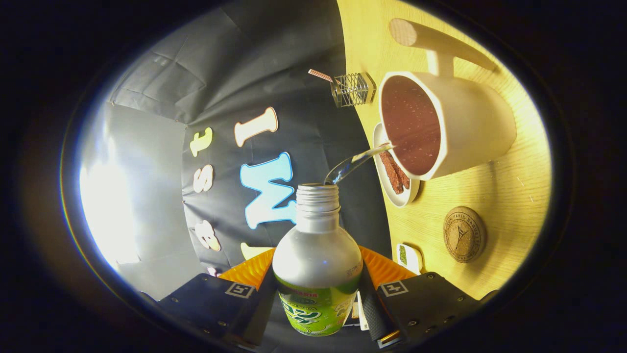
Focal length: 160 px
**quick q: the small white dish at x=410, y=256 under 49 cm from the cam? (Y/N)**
Y

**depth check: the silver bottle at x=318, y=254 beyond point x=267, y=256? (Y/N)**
N

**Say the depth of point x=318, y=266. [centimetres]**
8 cm from the camera.

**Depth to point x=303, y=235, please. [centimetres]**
Its depth is about 10 cm.

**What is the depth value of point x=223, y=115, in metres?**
The depth is 0.82 m.

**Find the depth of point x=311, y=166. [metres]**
Maybe 0.63 m.

